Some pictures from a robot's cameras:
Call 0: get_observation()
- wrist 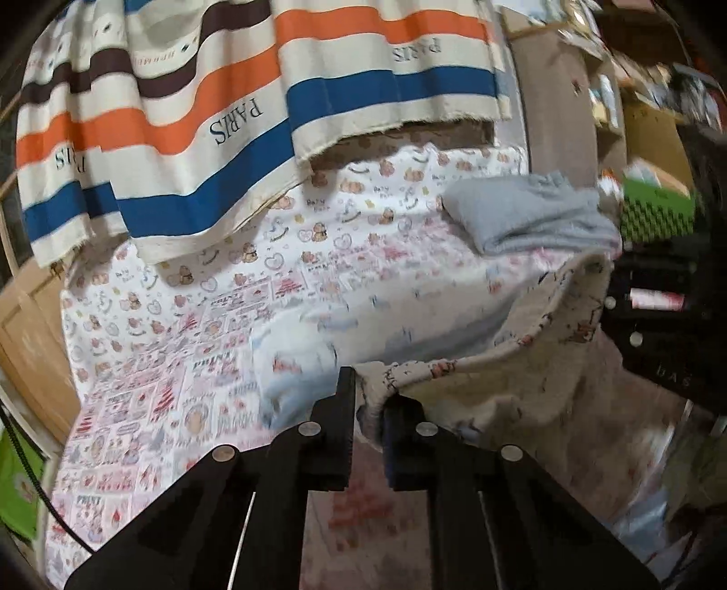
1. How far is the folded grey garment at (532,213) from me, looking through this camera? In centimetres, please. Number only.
34.5
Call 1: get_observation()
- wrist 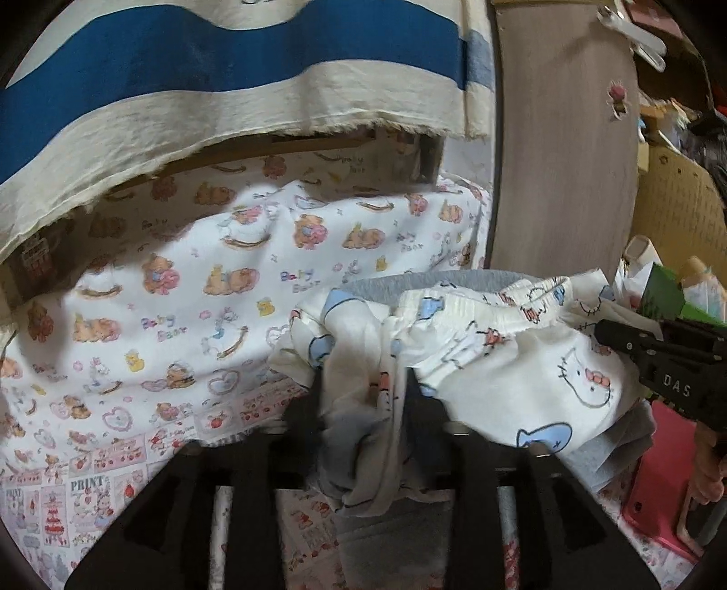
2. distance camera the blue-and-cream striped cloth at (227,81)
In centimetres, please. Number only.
15.2
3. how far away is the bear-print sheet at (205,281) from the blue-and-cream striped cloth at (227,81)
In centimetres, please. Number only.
16.7
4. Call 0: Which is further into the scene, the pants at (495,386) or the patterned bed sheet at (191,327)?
patterned bed sheet
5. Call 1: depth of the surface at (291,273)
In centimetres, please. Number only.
23.7
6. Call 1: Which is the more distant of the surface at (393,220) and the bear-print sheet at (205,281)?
surface at (393,220)
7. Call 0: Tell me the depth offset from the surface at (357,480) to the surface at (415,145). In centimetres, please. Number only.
43.4
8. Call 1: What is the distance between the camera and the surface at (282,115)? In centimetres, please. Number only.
19.4
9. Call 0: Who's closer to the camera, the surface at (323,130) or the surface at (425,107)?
surface at (323,130)
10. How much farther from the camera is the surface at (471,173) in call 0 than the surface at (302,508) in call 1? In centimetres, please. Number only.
39.1
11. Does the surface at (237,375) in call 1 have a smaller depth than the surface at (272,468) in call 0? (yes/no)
No
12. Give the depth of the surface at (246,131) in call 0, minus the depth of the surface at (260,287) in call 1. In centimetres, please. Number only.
12.1
